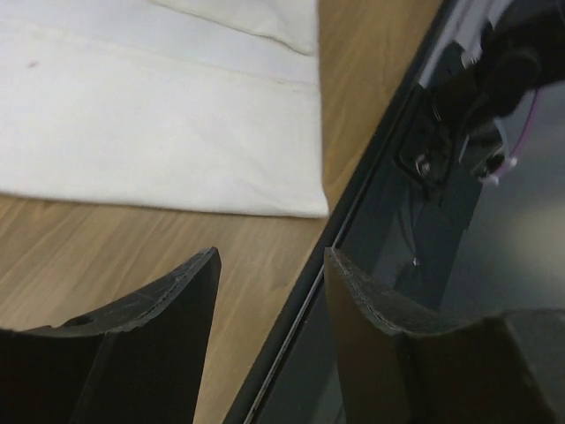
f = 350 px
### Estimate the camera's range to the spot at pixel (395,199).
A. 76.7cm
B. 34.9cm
B.

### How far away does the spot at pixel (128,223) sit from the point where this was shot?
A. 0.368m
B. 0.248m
B.

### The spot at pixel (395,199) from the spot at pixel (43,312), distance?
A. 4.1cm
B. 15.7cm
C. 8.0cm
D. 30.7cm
D.

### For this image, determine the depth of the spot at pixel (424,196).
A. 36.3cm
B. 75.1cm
A.

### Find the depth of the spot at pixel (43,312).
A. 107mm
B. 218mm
B.

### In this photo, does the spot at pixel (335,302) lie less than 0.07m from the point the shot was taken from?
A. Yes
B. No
B.

